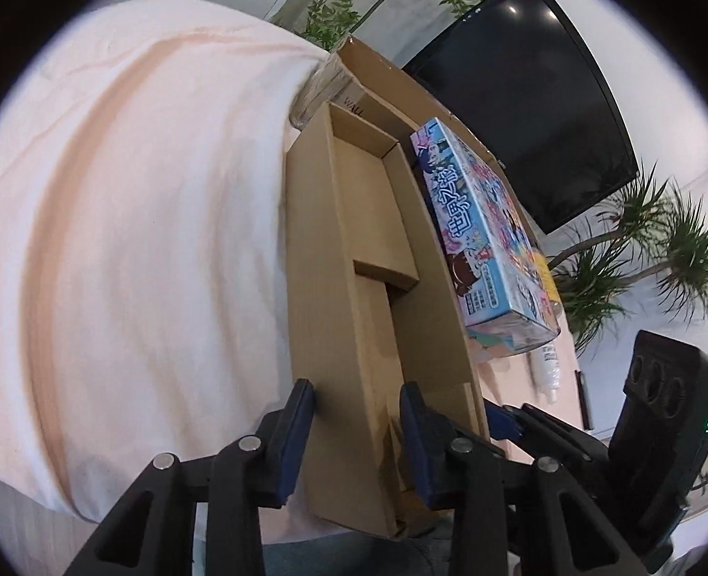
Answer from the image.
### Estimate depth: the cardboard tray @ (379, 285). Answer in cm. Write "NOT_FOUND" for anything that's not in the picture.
about 18.0cm

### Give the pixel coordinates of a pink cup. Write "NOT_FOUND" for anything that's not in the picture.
NOT_FOUND

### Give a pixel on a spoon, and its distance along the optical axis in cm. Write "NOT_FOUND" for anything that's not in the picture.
NOT_FOUND

